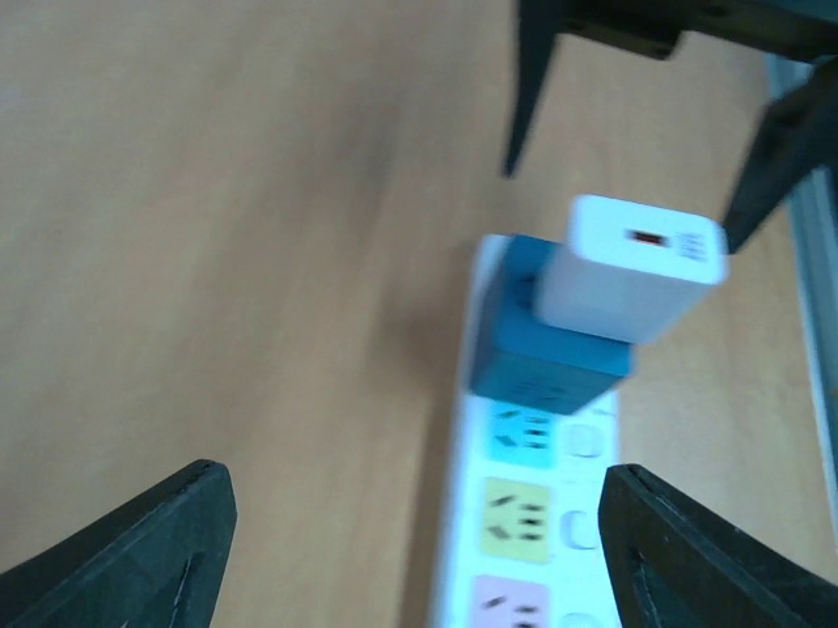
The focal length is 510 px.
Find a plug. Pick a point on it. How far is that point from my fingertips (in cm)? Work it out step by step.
Where the fingertips would meet: pixel (418, 491), depth ≈ 9.5 cm
Plug: pixel (631, 264), depth ≈ 16.9 cm
Ahead = object depth − fingertip depth = 16.9 − 9.5 = 7.4 cm
Right of the fingertips ≈ 7.1 cm
Down from the fingertips ≈ -4.9 cm
Straight-line distance = √(ahead² + right² + down²) = √(7.4² + 7.1² + (-4.9)²) = 11.4 cm
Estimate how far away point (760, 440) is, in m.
0.296
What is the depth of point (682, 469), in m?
0.284
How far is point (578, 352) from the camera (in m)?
0.210
